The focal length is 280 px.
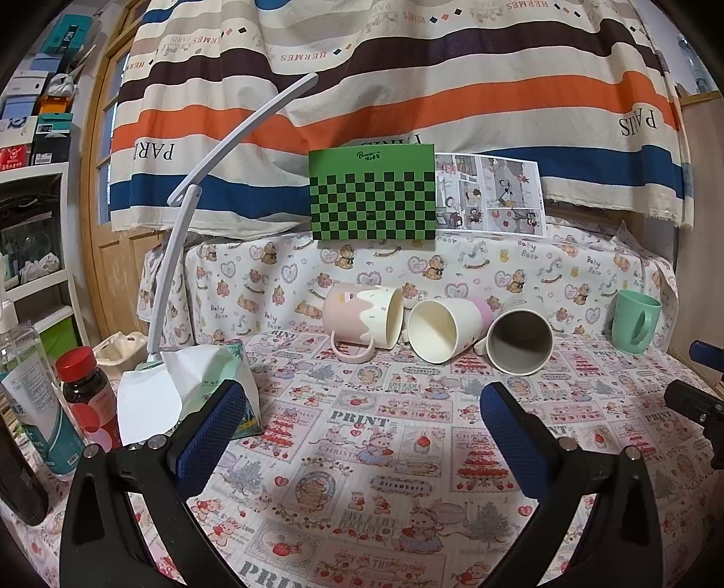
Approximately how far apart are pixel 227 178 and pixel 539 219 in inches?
22.51

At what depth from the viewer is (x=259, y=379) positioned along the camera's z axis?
30.1 centimetres

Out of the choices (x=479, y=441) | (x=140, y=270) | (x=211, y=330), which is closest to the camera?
(x=479, y=441)

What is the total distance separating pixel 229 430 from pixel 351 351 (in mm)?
281

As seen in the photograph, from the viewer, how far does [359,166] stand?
341mm

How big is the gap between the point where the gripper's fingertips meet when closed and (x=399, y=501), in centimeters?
10.6

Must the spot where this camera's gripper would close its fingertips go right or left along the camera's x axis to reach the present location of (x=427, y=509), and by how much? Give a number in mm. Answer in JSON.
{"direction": "right", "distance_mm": 45}

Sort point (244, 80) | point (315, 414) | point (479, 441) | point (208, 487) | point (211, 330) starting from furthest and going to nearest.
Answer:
1. point (211, 330)
2. point (244, 80)
3. point (315, 414)
4. point (479, 441)
5. point (208, 487)

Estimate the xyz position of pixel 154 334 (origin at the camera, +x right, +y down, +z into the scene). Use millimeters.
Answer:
(-261, 42, 282)

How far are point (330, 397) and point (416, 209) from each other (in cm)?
25.7

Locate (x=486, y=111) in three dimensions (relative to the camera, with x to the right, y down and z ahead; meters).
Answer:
(0.236, -0.355, 0.391)

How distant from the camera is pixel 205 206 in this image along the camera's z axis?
0.411 m

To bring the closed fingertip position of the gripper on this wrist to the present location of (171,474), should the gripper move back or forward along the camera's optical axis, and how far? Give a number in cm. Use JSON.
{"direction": "back", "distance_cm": 7.8}

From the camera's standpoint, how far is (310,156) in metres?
0.347

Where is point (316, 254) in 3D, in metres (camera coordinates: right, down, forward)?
(-0.066, -0.071, 0.415)

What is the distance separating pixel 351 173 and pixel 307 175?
0.124m

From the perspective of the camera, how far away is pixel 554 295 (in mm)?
365

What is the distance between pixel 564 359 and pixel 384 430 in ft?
0.908

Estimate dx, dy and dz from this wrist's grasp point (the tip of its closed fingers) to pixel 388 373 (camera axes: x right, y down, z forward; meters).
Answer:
(0.033, 0.048, 0.183)

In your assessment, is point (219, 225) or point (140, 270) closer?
point (219, 225)

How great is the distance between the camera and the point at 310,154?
346mm

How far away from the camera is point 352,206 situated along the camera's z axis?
0.364 m

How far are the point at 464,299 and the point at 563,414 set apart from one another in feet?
0.642

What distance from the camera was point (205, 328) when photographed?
1.594 ft

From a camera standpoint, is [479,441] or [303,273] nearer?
[479,441]

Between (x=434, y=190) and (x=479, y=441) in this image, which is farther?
(x=434, y=190)

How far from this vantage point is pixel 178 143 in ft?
1.259
